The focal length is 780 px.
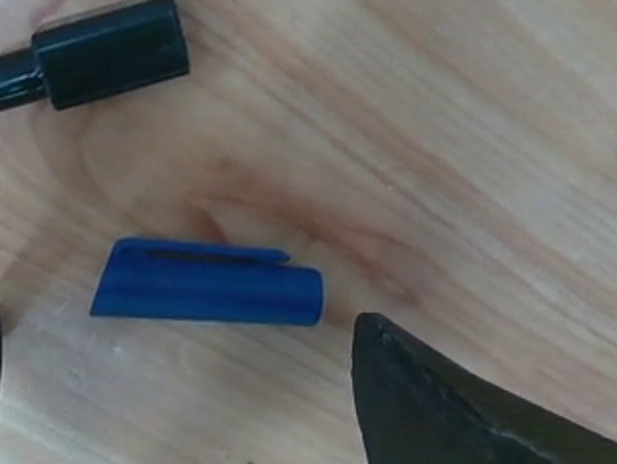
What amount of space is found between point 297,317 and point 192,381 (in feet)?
0.09

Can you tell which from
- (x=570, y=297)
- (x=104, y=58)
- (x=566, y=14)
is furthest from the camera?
(x=570, y=297)

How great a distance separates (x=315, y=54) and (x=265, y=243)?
1.43 inches

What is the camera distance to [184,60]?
12.0cm

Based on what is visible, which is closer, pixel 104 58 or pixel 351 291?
pixel 104 58

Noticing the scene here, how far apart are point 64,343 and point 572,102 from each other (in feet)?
0.34

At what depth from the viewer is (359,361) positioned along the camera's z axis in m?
0.15

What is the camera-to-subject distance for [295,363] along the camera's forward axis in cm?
15.9

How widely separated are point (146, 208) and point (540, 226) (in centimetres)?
7.4

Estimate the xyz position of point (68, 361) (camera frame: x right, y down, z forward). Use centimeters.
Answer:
(-4.8, 2.6, 15.1)

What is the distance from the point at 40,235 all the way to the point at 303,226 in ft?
0.16

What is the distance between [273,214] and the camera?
0.14 m

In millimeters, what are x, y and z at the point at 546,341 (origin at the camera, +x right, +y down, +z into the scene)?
(47, 22, 166)

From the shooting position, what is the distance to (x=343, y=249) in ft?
0.49

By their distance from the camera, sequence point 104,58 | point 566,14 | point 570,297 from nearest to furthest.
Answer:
point 104,58 < point 566,14 < point 570,297

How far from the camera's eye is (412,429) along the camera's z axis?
11.4 centimetres

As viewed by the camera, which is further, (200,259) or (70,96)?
(200,259)

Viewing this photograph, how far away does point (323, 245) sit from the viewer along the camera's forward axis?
5.87 inches

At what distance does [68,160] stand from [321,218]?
48mm

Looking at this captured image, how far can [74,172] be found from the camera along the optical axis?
13.5cm

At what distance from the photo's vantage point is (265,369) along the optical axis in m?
0.16

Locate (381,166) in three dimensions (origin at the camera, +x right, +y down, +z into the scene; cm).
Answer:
(1.3, -1.2, 14.5)

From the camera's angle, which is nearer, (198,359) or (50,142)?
(50,142)
